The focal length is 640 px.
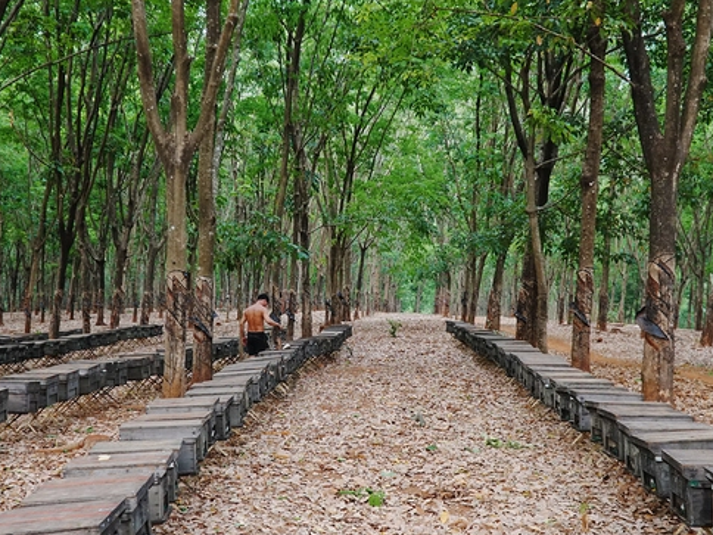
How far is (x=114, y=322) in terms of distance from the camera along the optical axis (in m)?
20.7

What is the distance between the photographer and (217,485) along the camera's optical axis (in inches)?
252

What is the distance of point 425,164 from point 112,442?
2206 centimetres

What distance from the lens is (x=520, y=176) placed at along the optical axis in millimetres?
24198

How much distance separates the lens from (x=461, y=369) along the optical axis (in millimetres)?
14748

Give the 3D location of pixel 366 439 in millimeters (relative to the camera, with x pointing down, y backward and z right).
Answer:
(2224, -8274, 116)

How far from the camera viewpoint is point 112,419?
9653 mm

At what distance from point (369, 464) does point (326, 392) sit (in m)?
4.54

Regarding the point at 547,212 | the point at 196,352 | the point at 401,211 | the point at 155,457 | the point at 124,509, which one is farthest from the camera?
the point at 401,211

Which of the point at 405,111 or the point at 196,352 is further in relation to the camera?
the point at 405,111

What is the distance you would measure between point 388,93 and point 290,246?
9.77m

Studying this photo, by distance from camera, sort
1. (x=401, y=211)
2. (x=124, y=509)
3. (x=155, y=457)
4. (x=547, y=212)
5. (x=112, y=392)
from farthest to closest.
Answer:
(x=401, y=211) → (x=547, y=212) → (x=112, y=392) → (x=155, y=457) → (x=124, y=509)

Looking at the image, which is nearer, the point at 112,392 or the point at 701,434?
the point at 701,434

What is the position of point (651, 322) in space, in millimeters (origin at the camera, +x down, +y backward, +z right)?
(725, -8829, 3880)

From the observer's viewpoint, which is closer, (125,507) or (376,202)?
(125,507)

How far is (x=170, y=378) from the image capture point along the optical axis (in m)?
8.83

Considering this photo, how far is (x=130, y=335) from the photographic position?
19.3m

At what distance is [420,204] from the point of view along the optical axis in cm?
2058

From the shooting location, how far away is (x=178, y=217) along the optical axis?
876cm

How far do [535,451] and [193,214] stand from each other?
57.1 feet

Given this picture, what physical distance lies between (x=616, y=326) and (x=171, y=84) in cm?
2094

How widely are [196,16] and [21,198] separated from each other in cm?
1548

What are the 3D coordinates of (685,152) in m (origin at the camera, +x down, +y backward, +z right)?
(-1.53, -9.03, 4.38)
